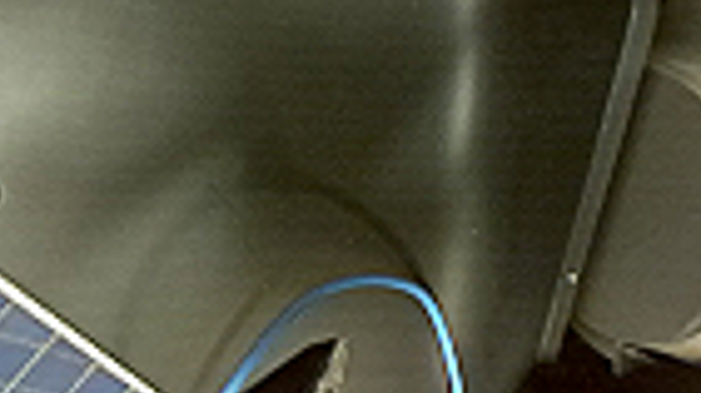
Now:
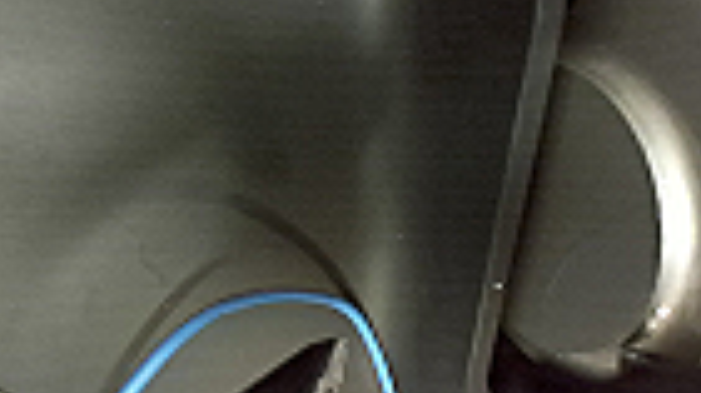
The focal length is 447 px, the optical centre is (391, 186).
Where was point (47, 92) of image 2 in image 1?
[174, 82]
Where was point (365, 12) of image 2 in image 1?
[455, 14]
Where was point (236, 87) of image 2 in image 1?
[334, 82]
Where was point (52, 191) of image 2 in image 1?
[170, 173]
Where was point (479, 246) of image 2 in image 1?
[557, 240]
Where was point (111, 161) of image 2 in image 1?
[222, 148]
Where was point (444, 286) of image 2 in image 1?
[517, 279]
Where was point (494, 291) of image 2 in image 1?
[569, 285]
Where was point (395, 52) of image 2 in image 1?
[481, 52]
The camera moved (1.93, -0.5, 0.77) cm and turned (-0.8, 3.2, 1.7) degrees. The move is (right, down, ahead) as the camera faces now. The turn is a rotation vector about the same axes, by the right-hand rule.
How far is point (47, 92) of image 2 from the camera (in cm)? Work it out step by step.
Same point in image 1: (174, 82)
Lens distortion: small
Corrected for the turn = (174, 82) rotated by (0.8, -3.2, -1.7) degrees = (138, 79)
Shift in x = 138 - 47 = 91 px
Pixels from centre = 138 - 391 = -253 px
Depth = (focal length * move right - pixels from centre * move ahead) / shift = (447 * 1.93 - (-253) * 0.77) / 91 = (862.71 - (-194.81)) / 91 = 1057.52 / 91 = 11.6 cm
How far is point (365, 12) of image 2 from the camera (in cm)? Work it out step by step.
Same point in image 1: (455, 14)
Lens distortion: small
Corrected for the turn = (455, 14) rotated by (0.8, -3.2, -1.7) degrees = (425, 6)
Shift in x = 425 - 365 = 60 px
Pixels from centre = 425 - 391 = 34 px
Depth = (focal length * move right - pixels from centre * move ahead) / shift = (447 * 1.93 - 34 * 0.77) / 60 = (862.71 - 26.18) / 60 = 836.53 / 60 = 13.9 cm
